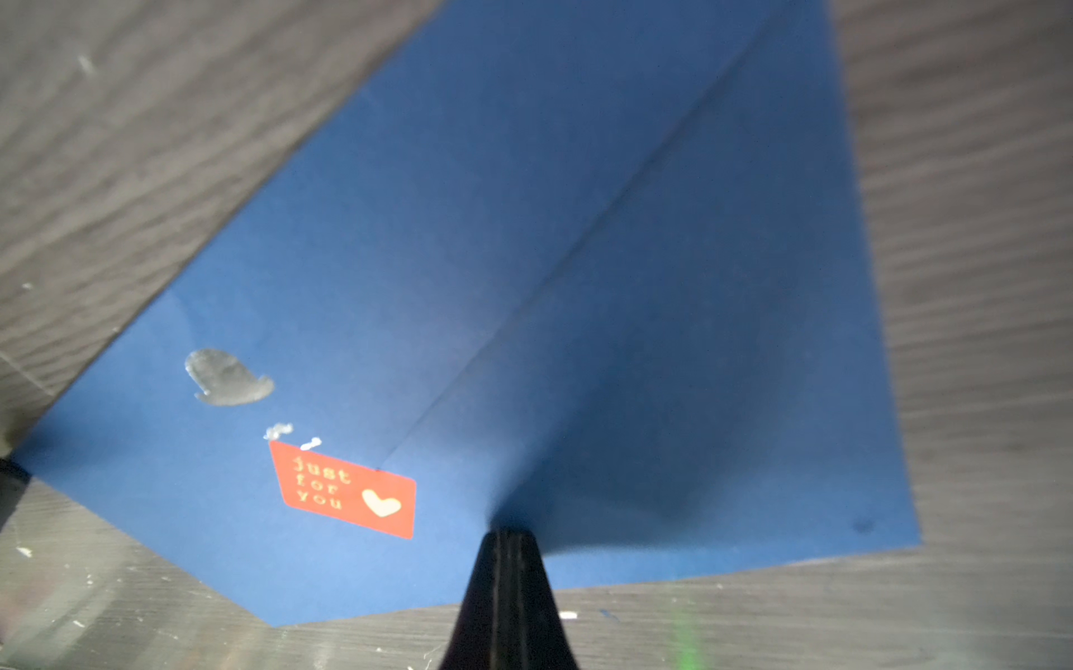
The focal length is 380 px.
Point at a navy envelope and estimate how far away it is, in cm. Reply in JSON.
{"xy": [523, 261], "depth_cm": 5.5}
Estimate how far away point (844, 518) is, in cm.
6.9
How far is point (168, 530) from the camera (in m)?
0.127
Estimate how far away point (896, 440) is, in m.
0.059
